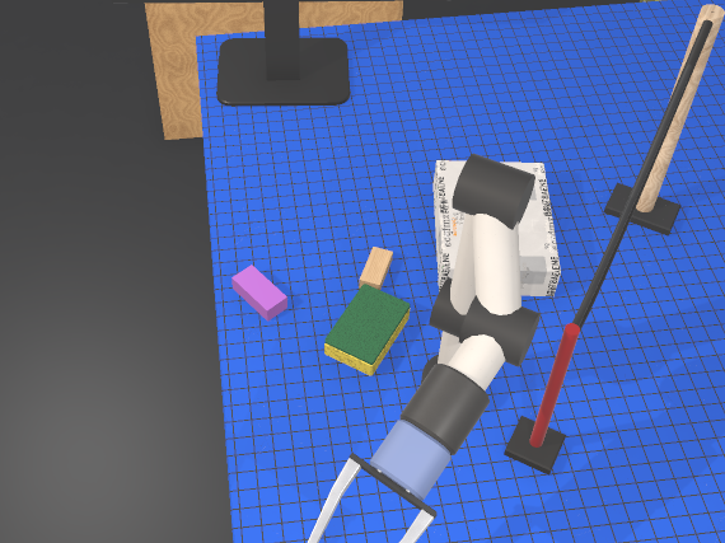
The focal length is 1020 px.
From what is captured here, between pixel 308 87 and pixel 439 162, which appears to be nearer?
pixel 439 162

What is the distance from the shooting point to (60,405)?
203.3cm

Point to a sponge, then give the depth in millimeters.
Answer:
(366, 329), 1344 millimeters

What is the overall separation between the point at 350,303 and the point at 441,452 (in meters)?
0.38

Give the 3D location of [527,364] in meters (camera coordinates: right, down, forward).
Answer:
(0.215, 0.121, 1.359)

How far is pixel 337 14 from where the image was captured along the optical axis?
7.570 feet

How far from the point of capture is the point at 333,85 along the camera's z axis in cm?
168.3

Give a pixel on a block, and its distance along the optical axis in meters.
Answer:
[377, 267], 1.429 meters

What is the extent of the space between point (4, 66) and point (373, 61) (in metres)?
1.37

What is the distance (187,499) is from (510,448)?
2.803 feet

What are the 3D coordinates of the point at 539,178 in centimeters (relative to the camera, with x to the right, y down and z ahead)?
(25.7, -13.5, 149.9)

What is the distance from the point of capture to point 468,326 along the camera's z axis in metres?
1.07

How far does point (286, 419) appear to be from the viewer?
1.29 meters

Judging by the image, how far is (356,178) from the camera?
5.129 ft

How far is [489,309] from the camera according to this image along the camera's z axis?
1.07 m

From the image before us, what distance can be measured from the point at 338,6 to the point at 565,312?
114.0cm

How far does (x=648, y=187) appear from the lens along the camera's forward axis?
148.2 centimetres
